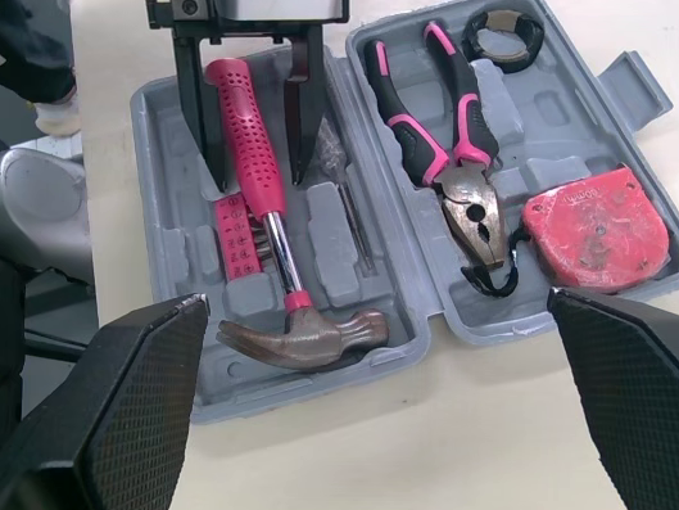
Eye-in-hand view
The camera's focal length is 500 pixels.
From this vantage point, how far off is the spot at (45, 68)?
Depth: 99.2 centimeters.
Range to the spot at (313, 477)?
Close to 20.8 centimeters.
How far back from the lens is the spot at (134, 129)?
Depth: 27.4 centimeters.
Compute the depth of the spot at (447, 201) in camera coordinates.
Roughly 24.3 centimeters from the viewpoint.
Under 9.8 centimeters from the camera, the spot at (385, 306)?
No
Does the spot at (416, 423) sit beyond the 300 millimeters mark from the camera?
No
